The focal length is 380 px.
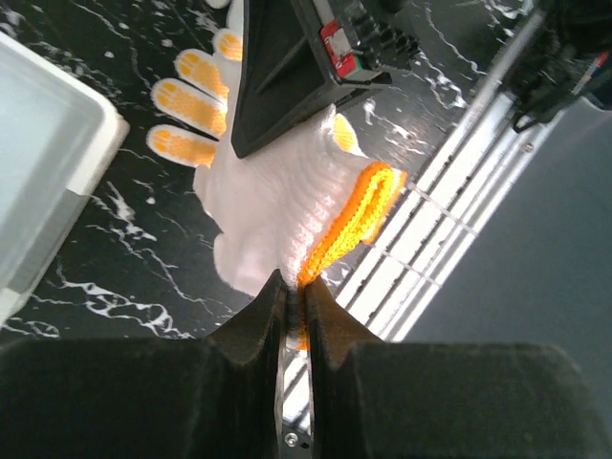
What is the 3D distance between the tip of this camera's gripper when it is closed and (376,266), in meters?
0.251

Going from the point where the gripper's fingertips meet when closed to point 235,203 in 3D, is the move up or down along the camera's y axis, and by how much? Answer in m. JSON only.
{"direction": "up", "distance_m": 0.035}

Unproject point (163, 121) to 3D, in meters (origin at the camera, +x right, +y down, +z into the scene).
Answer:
(-0.118, -0.097, 0.328)

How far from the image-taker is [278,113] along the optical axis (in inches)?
7.10

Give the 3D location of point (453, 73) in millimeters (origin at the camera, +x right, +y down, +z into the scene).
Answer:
(153, -157, 366)

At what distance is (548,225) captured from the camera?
41.1 centimetres

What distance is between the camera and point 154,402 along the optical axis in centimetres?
3.1

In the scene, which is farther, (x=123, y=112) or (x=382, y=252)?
(x=382, y=252)

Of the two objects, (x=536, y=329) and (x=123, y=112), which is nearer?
(x=123, y=112)

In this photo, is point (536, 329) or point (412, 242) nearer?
point (412, 242)

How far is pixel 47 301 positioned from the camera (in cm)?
33.5

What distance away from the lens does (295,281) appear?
0.128m

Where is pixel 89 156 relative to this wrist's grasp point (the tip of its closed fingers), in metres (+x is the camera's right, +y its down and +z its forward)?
(-0.138, -0.069, 0.097)

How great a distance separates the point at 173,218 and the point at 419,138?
24.9 cm

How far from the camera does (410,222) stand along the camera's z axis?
1.262 feet

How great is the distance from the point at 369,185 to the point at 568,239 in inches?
16.29

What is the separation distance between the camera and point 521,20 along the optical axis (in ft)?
1.212

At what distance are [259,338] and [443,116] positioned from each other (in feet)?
1.171

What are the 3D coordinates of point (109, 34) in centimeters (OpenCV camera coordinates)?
(-15.8, -16.5, 30.9)

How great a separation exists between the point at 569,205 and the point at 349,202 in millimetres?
407

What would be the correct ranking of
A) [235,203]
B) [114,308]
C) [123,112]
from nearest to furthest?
[235,203]
[123,112]
[114,308]

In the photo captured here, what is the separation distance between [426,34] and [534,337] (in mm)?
353

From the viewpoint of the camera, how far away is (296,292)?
0.129 meters

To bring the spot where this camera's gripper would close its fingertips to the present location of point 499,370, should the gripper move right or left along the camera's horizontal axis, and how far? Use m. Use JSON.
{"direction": "right", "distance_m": 0.018}

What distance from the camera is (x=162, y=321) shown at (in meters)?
0.356

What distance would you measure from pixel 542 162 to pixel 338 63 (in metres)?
0.353

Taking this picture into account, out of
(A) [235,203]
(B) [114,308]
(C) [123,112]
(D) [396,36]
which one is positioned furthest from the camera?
(B) [114,308]
